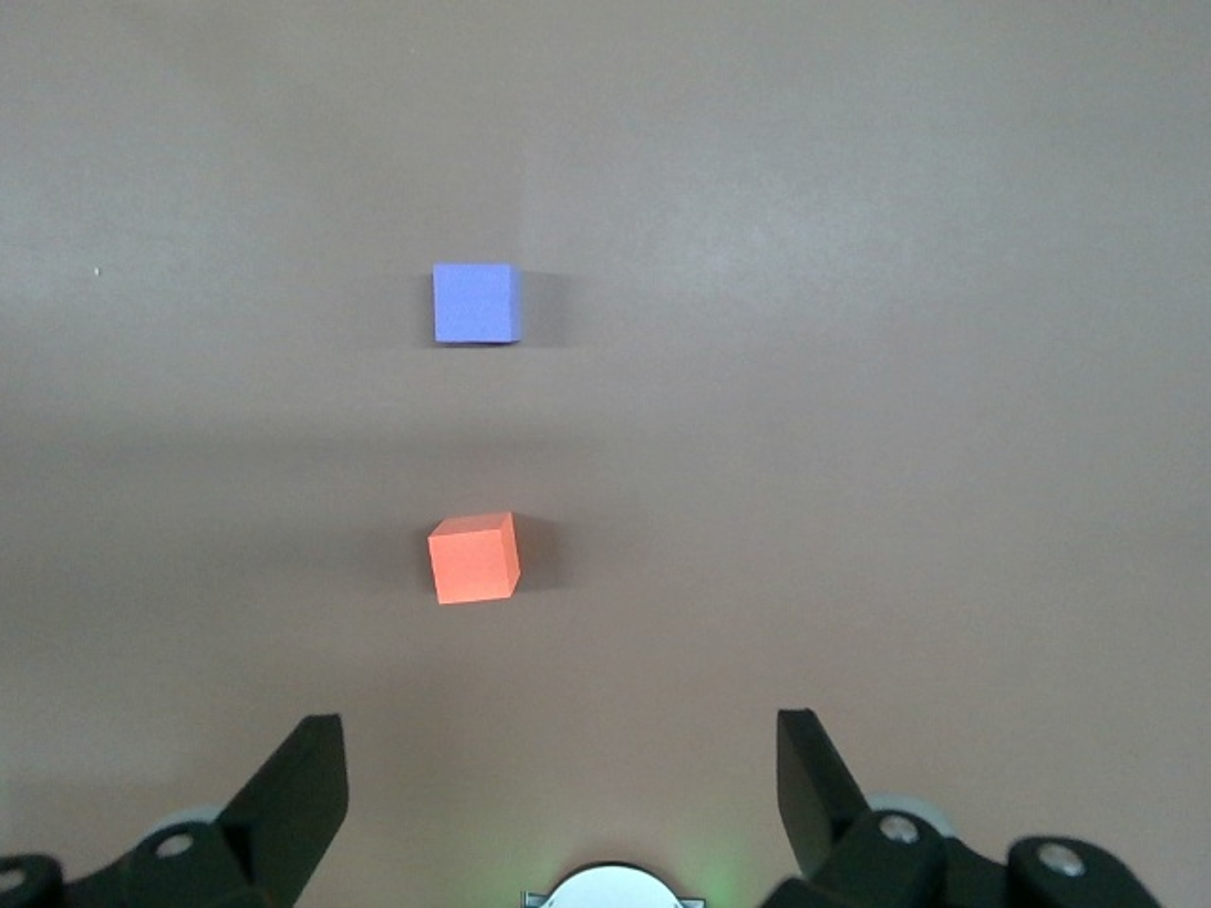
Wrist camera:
Does a 1 inch opening suffice to grasp the orange block at pixel (473, 549) across its width?
no
Confirm or deny: the blue block at pixel (477, 294) is wider than 1 inch.
yes
